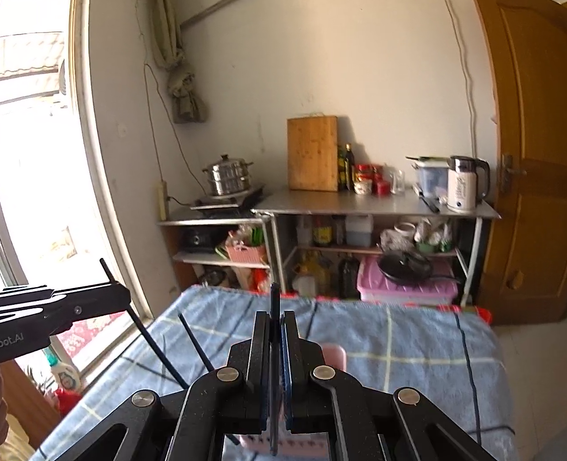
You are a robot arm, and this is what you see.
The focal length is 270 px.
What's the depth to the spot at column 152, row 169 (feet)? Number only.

4.9

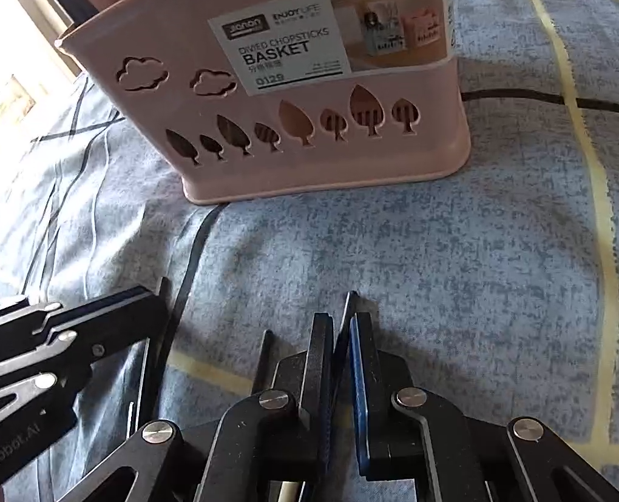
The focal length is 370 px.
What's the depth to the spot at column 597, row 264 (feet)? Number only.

0.3

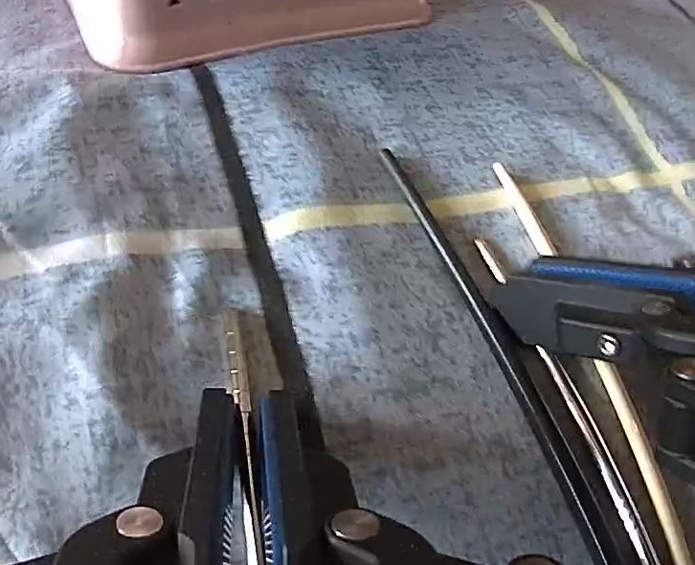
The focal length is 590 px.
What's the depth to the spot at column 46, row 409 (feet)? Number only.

0.4

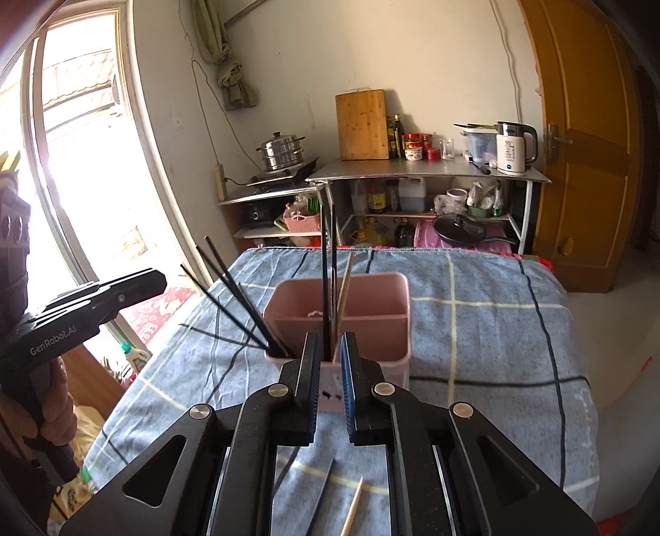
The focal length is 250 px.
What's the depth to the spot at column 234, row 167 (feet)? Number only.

5.0

